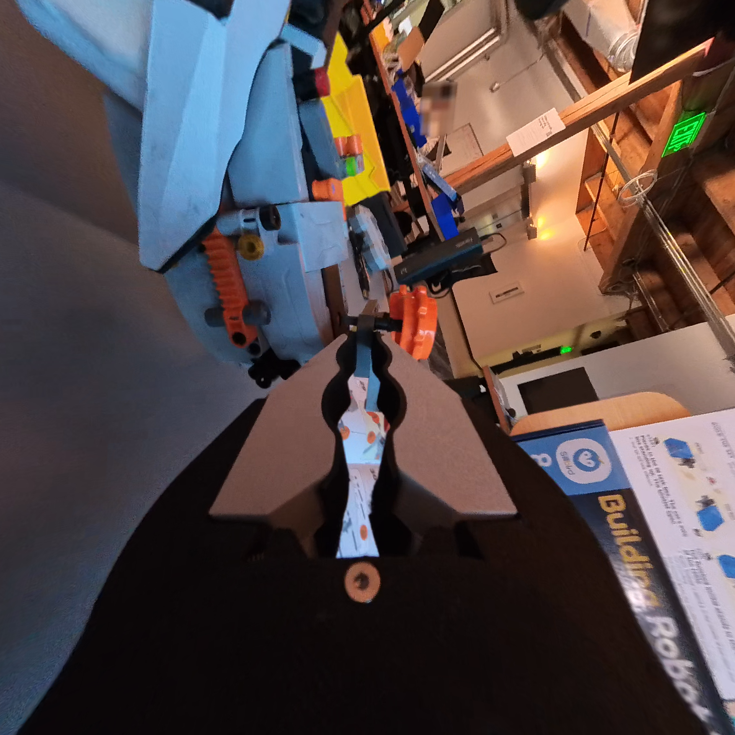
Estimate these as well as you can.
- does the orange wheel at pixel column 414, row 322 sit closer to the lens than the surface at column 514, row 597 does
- No
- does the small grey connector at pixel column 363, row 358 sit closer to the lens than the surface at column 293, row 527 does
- No
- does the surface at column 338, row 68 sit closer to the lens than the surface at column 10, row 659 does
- No
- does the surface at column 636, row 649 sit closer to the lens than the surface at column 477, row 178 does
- Yes
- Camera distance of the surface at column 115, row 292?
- 15.7 cm
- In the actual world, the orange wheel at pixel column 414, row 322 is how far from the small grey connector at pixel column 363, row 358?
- 2.9 cm
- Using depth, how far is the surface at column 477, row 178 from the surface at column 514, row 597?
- 383.3 cm
